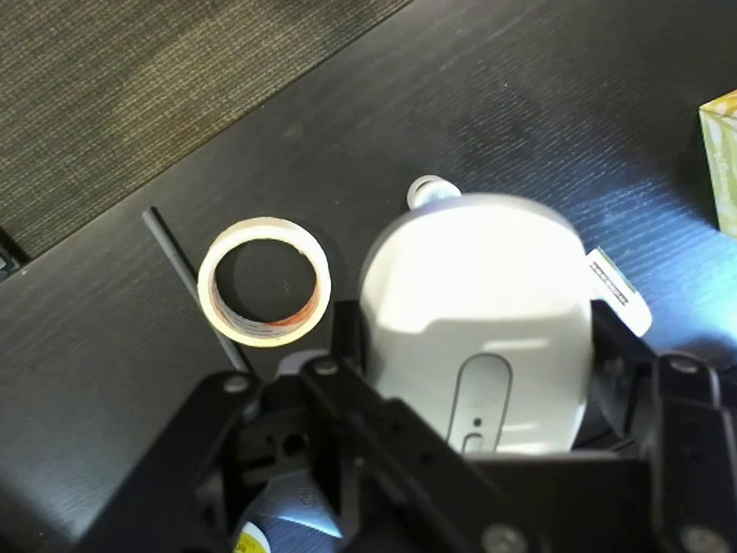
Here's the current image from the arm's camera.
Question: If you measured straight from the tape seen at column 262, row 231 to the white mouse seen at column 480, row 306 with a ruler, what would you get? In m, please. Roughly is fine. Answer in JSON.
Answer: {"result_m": 0.27}

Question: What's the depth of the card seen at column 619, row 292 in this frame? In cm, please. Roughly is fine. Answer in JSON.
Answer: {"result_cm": 45}

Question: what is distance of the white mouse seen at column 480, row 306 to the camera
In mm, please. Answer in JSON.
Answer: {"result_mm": 142}

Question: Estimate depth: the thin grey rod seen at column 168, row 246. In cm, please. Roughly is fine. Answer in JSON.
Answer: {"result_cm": 40}

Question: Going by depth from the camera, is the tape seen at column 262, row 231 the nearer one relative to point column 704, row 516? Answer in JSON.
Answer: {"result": false}

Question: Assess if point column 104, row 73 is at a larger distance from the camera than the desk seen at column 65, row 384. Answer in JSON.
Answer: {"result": true}

